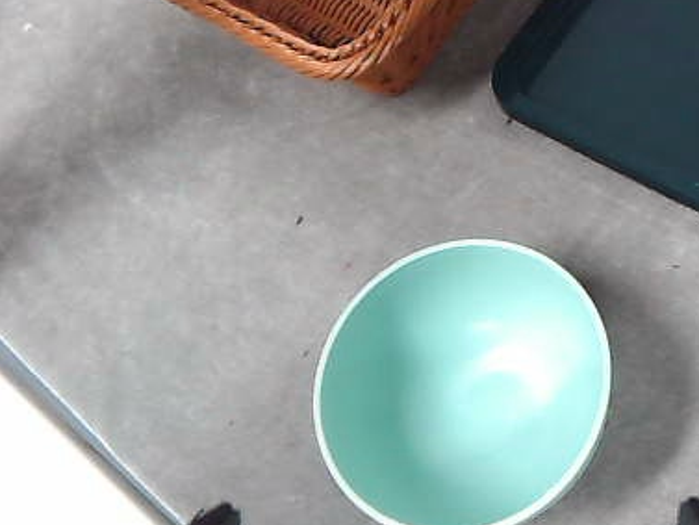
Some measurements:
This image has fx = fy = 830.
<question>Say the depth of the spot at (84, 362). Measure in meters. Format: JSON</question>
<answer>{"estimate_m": 0.474}</answer>
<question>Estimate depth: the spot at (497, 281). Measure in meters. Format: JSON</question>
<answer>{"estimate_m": 0.344}</answer>
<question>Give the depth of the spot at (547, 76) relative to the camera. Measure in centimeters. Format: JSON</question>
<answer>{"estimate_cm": 42.1}</answer>
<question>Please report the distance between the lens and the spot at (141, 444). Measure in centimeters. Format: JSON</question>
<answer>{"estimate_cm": 43.4}</answer>
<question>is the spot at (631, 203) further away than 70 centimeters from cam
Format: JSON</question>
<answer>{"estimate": false}</answer>
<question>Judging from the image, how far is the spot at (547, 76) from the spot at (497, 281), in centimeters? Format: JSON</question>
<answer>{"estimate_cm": 13.3}</answer>
